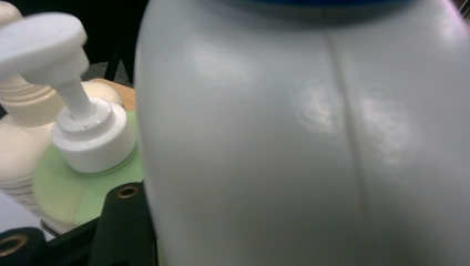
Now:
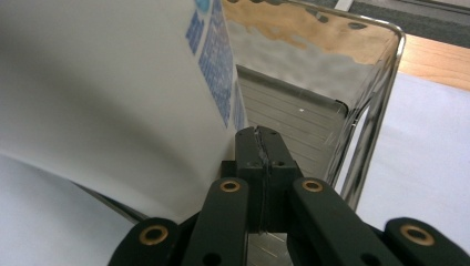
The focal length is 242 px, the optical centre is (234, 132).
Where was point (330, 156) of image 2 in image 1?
out of view
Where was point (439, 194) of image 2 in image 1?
out of view
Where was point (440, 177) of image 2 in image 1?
out of view
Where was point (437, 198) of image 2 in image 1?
out of view
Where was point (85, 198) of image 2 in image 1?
out of view
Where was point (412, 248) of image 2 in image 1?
on the gripper
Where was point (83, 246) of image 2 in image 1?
out of view
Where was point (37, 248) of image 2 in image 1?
out of view
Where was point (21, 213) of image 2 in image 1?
out of view
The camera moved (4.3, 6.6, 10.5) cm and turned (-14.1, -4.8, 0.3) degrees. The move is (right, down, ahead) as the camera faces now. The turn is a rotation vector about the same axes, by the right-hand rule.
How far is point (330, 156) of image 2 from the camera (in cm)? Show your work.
In image 1: out of view, so can't triangulate
Estimated depth ≈ 17.8 cm
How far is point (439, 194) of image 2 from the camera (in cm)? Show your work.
In image 1: out of view, so can't triangulate
Estimated depth ≈ 16.1 cm
